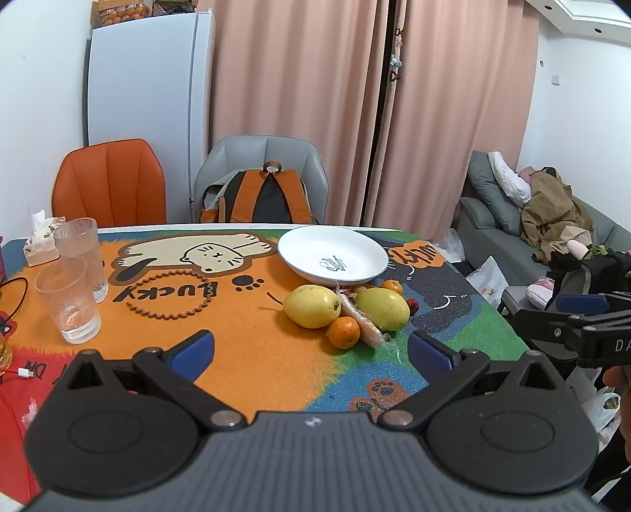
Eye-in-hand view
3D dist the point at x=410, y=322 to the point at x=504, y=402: 15.8 in.
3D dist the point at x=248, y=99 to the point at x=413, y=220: 55.1 in.
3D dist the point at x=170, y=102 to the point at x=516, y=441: 50.4 in.
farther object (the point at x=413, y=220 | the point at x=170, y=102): The point at x=413, y=220.
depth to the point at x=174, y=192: 44.3 in.
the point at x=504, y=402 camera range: 2.2 in.
